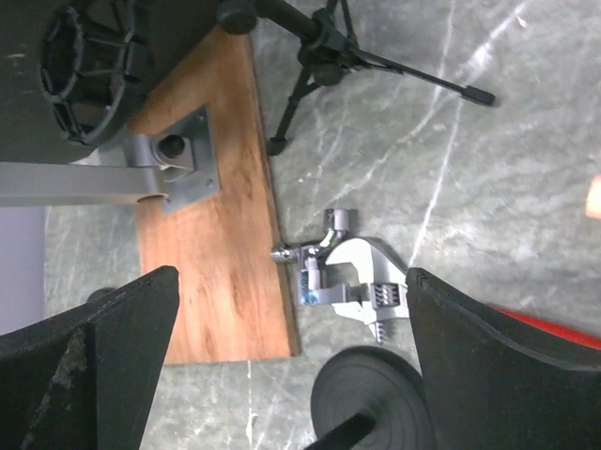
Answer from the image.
| the point at (536, 360) distance from viewpoint | 6 cm |
| the point at (330, 307) distance from viewpoint | 35 cm |
| the point at (253, 179) distance from viewpoint | 40 cm |
| the point at (16, 155) distance from viewpoint | 43 cm |
| the point at (341, 270) distance from viewpoint | 34 cm |
